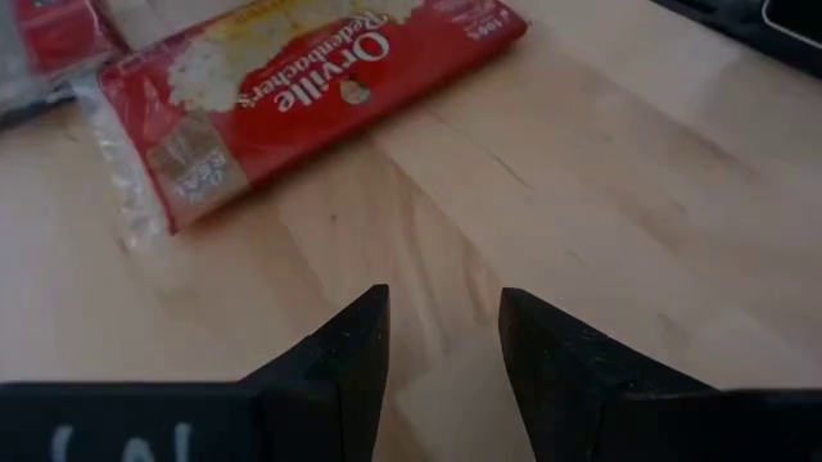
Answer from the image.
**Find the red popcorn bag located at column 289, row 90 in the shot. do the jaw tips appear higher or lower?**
lower

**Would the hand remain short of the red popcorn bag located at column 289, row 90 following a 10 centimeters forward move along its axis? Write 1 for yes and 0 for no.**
0

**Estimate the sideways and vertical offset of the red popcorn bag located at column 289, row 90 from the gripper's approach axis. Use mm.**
59 to the left, then 53 up

